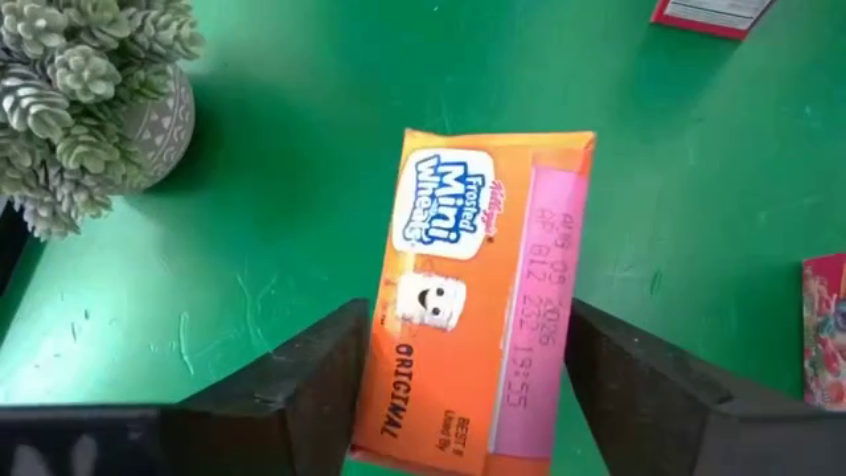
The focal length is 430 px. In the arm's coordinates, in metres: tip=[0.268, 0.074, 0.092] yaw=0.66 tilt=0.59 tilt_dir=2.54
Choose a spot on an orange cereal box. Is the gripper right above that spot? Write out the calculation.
Orange cereal box: pixel (471, 315)
Going straight down, the gripper lands at: (466, 316)
Offset right in the image ≈ 0.004 m
Offset up in the image ≈ 0.000 m
Image right, in the arm's axes = (cos(yaw), sin(yaw)) = (cos(0.66), sin(0.66)) = (0.790, 0.613)
Image up, in the arm's axes = (-sin(yaw), cos(yaw)) = (-0.613, 0.790)
Move = offset right × image right + offset up × image up = 0.004 × (0.790, 0.613) + 0.000 × (-0.613, 0.790) = (0.003, 0.002) m
Goal = tip + move = (0.268, 0.074) + (0.003, 0.002) = (0.271, 0.076) m
Distance to move = √(0.003² + 0.002²) = 0.004 m
Lined up (within 0.02 m)? 0.004 < 0.02, so yes
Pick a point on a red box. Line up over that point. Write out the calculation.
Red box: pixel (727, 19)
Going straight down, the gripper lands at: (466, 316)
Offset right in the image ≈ 0.110 m
Offset up in the image ≈ 0.132 m
Image right, in the arm's axes = (cos(yaw), sin(yaw)) = (cos(0.66), sin(0.66)) = (0.790, 0.613)
Image up, in the arm's axes = (-sin(yaw), cos(yaw)) = (-0.613, 0.790)
Move = offset right × image right + offset up × image up = 0.110 × (0.790, 0.613) + 0.132 × (-0.613, 0.790) = (0.006, 0.172) m
Goal = tip + move = (0.268, 0.074) + (0.006, 0.172) = (0.274, 0.246) m
Distance to move = √(0.006² + 0.172²) = 0.172 m
Lined up before moving (within 0.02 m)? 0.172 ≥ 0.02, so no
